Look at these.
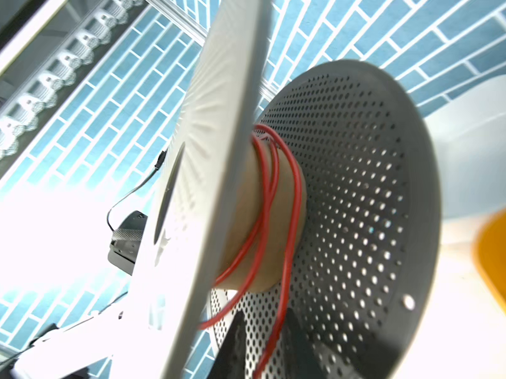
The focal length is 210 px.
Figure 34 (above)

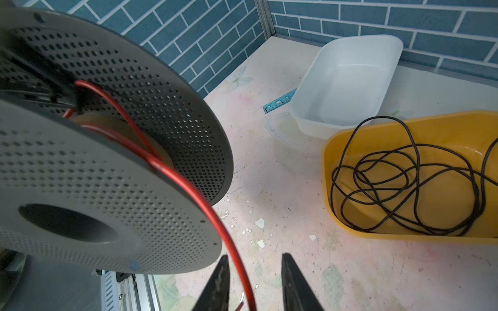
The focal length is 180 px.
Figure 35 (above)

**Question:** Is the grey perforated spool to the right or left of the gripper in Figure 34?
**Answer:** right

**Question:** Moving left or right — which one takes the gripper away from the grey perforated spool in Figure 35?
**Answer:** right

